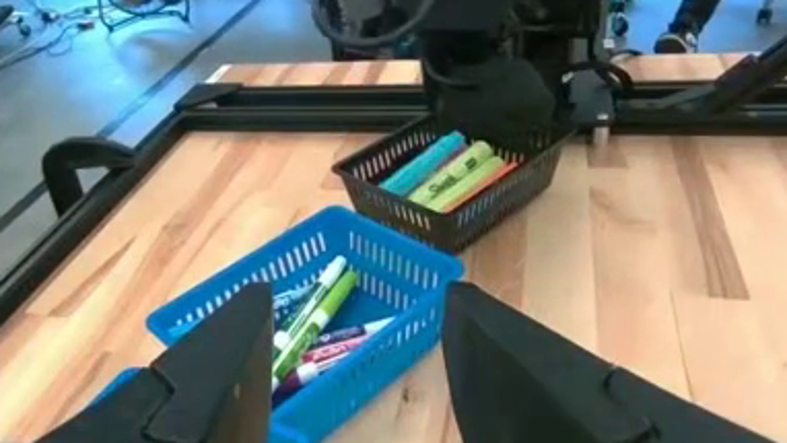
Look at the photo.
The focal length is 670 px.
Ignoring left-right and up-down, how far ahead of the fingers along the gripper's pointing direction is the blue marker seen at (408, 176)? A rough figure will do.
Around 0.40 metres
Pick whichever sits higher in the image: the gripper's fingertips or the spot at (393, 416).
The gripper's fingertips
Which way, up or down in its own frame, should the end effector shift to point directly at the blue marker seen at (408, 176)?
Down
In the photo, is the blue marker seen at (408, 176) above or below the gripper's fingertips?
Above
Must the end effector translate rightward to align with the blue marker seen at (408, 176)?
Yep
